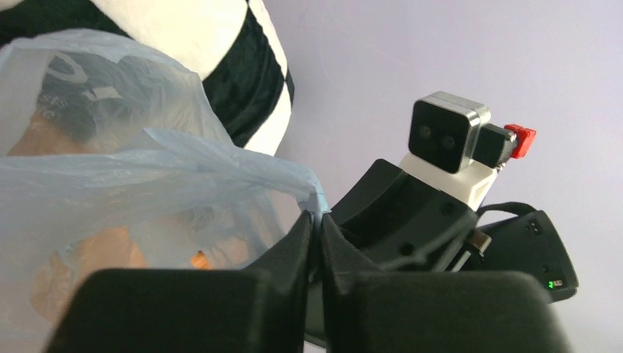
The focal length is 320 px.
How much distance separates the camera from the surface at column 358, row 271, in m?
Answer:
0.083 m
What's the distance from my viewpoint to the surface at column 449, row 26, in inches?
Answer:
24.0 in
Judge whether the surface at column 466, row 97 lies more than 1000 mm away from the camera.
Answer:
No
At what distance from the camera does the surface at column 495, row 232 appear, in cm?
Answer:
22.9 cm
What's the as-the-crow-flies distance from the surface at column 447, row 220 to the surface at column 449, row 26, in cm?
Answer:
57.9 cm
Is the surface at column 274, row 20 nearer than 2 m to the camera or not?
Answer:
Yes
